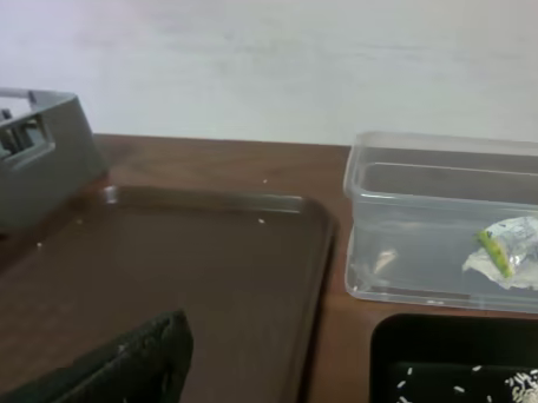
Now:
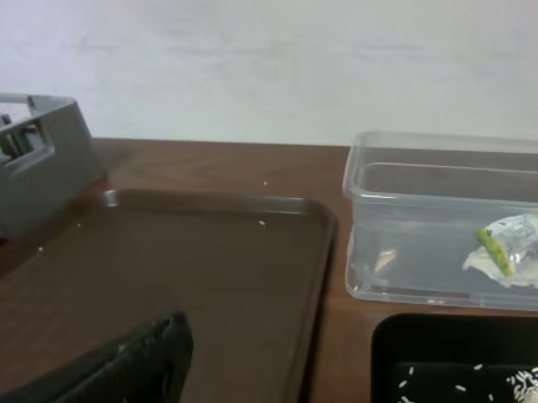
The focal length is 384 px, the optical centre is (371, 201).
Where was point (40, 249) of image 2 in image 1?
[39, 245]
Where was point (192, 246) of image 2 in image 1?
[192, 244]
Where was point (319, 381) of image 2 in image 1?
[317, 380]
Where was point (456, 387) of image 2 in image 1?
[454, 388]
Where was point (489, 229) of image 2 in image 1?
[489, 230]
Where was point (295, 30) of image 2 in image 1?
[297, 29]
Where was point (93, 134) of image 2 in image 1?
[94, 130]
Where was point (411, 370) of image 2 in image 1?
[409, 371]
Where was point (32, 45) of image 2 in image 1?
[33, 40]
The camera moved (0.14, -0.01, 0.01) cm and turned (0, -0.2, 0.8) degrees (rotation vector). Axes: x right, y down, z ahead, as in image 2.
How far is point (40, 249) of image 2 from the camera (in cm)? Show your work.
Same point in image 1: (39, 245)
Lens distortion: small
Without the rotation = (39, 245) rotated by (0, 0.2, -0.8) degrees = (42, 249)
Shift in x = 42 - 40 = 2 px, too small to triangulate
Estimated depth ≈ 37.3 cm
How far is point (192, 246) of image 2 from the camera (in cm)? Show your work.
Same point in image 1: (192, 244)
Lens distortion: small
Without the rotation = (192, 244) rotated by (0, 0.2, -0.8) degrees = (194, 246)
Shift in x = 194 - 192 = 2 px, too small to triangulate
Estimated depth ≈ 38.5 cm
